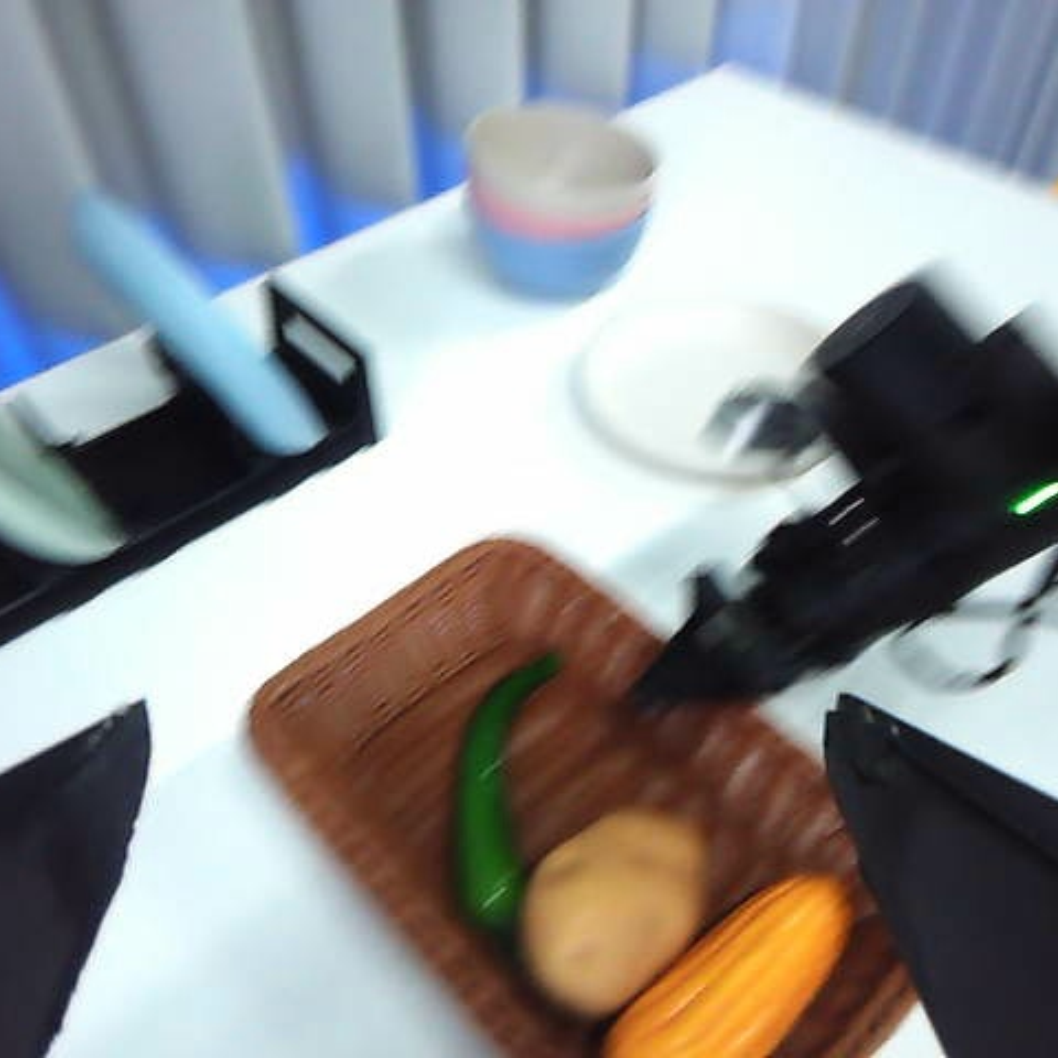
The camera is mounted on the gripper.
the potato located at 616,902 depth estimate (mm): 415
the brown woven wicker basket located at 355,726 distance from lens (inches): 21
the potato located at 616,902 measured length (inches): 4
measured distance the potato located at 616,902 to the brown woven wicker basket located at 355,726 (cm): 18
